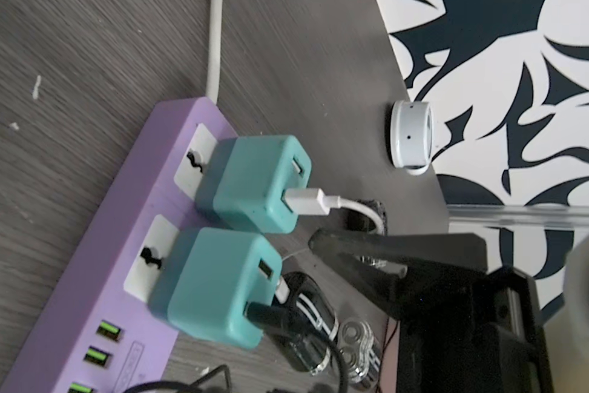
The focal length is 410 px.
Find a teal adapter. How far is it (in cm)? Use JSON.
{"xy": [220, 267], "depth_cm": 16.6}
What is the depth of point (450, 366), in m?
0.185
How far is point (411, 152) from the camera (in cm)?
53.7
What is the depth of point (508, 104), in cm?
67.8
